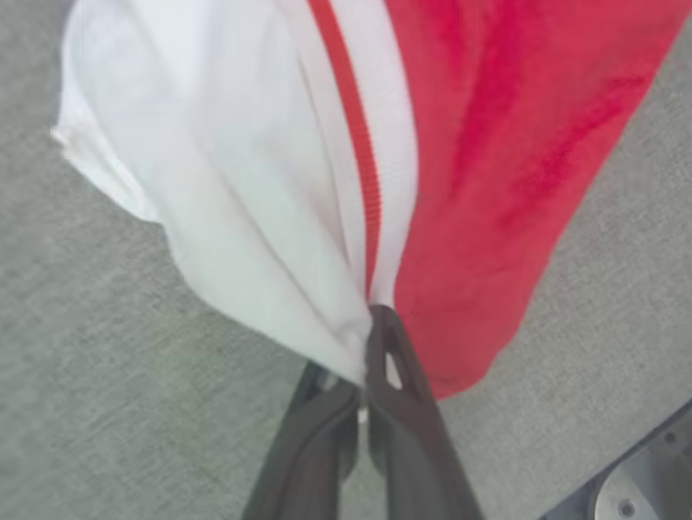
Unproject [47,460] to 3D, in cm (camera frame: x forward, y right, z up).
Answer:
(13.3, -7.6, -5.1)

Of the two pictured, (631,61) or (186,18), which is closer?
(186,18)

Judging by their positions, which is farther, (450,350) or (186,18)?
(450,350)

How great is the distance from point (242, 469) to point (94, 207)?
0.255 ft

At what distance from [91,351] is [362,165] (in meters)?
0.082

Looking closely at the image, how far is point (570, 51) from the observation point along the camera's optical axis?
13.5cm

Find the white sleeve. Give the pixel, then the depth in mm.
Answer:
(218,133), 118 mm

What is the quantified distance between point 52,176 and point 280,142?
0.189ft

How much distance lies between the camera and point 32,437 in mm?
132

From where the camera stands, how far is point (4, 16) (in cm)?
12.8

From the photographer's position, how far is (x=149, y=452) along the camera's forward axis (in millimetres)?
136

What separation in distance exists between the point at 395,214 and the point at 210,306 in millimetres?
53

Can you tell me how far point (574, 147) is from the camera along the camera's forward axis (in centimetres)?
13.7

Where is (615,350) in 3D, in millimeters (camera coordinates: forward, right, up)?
(152, 83, -28)

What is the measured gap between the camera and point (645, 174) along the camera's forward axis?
0.486 feet

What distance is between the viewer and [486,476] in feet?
0.500

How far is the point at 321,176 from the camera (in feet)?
0.391
